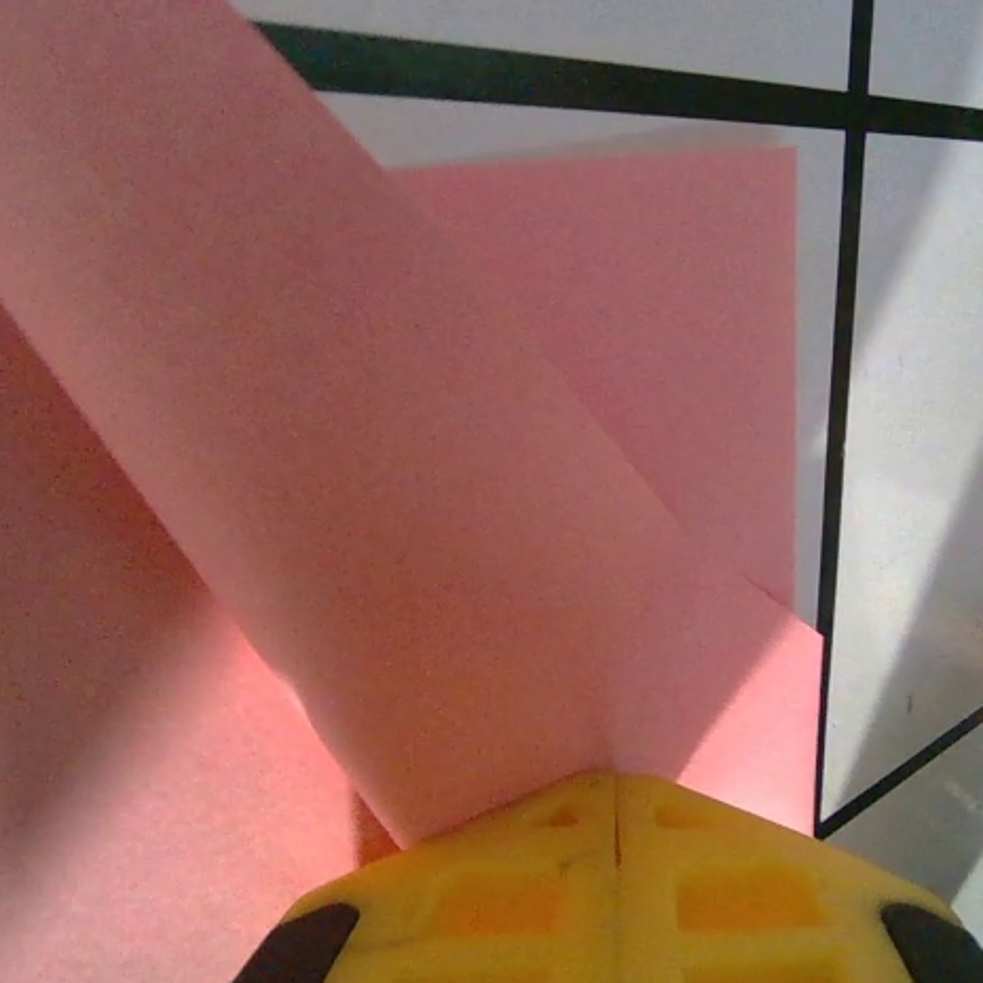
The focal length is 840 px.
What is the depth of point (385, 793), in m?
0.073
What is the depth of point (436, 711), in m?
0.074
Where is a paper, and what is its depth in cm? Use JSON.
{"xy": [345, 423], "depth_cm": 6.4}
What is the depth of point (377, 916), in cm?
6.3
